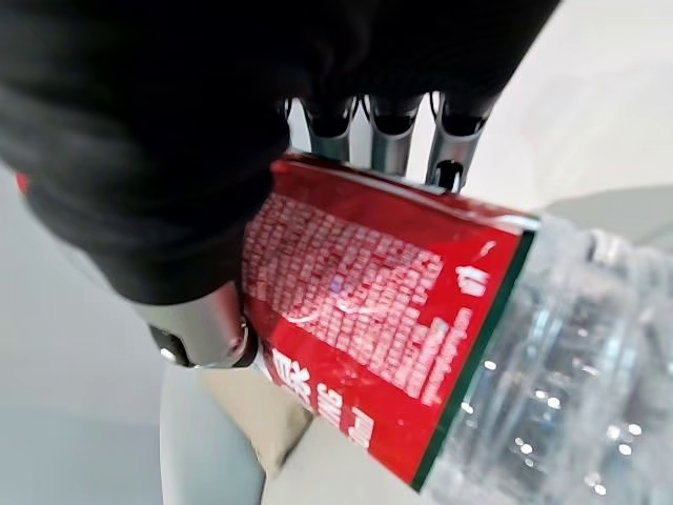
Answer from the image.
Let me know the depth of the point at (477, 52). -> 6.0 cm
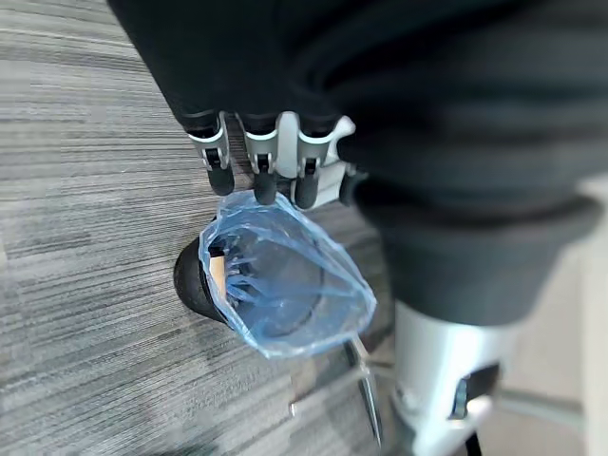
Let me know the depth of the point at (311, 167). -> 16.5 cm
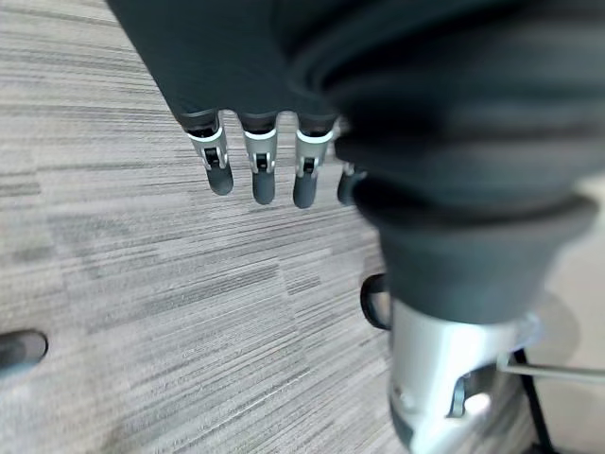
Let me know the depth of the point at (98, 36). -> 53.2 cm
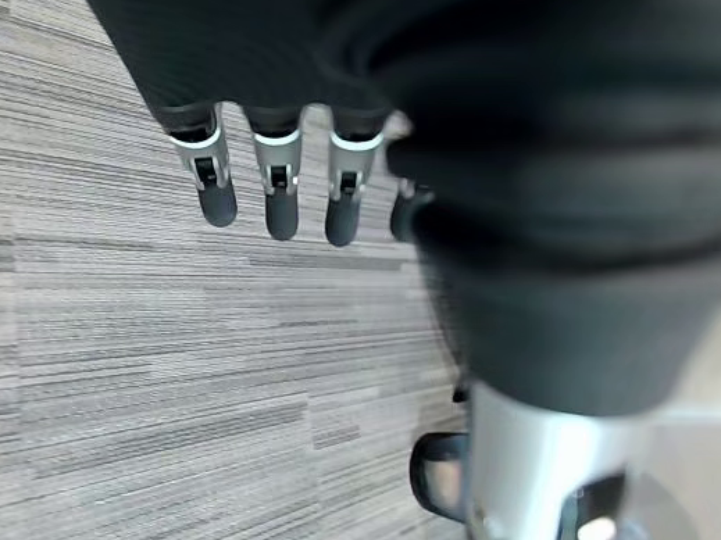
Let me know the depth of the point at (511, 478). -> 9.5 cm
